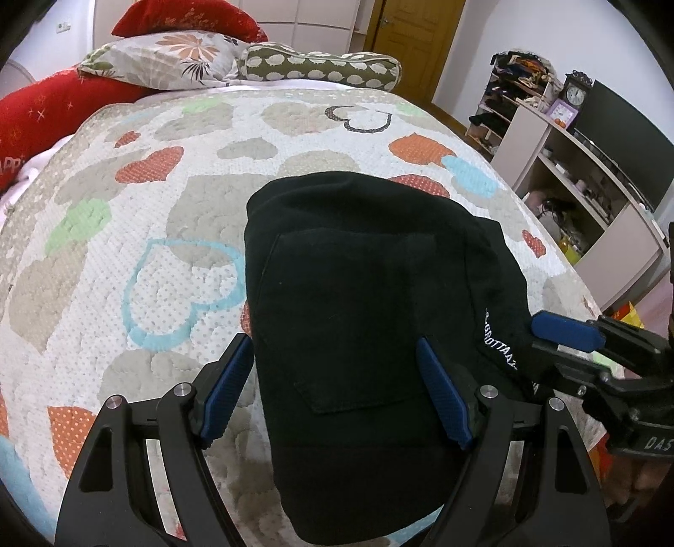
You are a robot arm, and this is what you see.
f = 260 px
Which object lies further away from the lens, point (x=461, y=74) or the bumpy quilted cloth quilt at (x=169, y=236)?
Point (x=461, y=74)
What depth would a depth sensor at the camera report for point (x=138, y=201)?
Approx. 7.5 inches
How far off is point (x=383, y=201) from whoever took this picture?
Approx. 5.4 inches
From where this photo was taken, how far away is point (x=312, y=402)?
Approx. 3.5 inches
